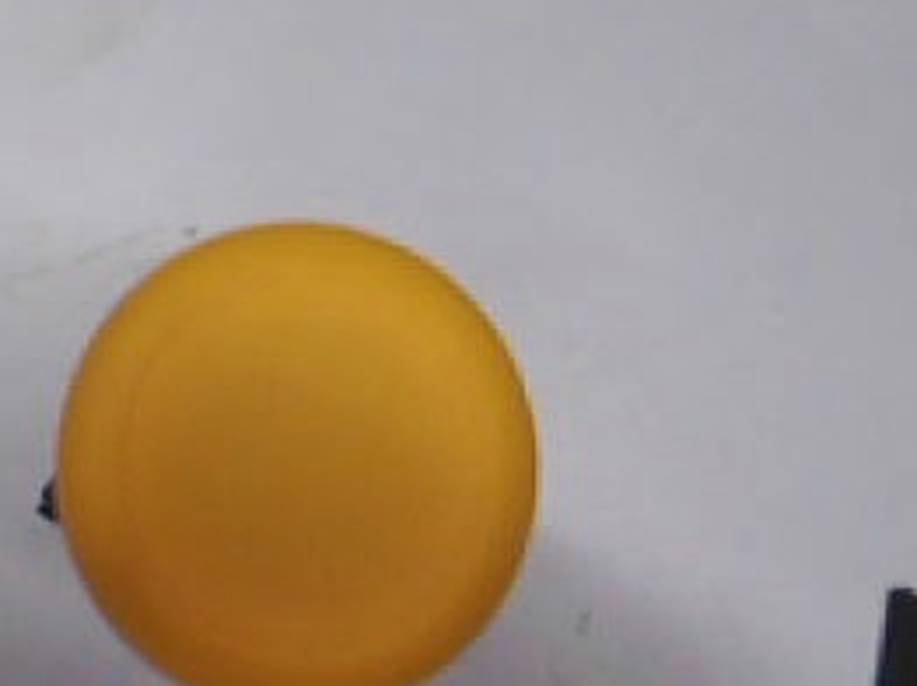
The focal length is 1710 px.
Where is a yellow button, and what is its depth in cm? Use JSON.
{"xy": [299, 467], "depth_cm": 13.5}
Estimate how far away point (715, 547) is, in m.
0.216
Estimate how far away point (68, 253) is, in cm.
21.1
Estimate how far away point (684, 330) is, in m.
0.220
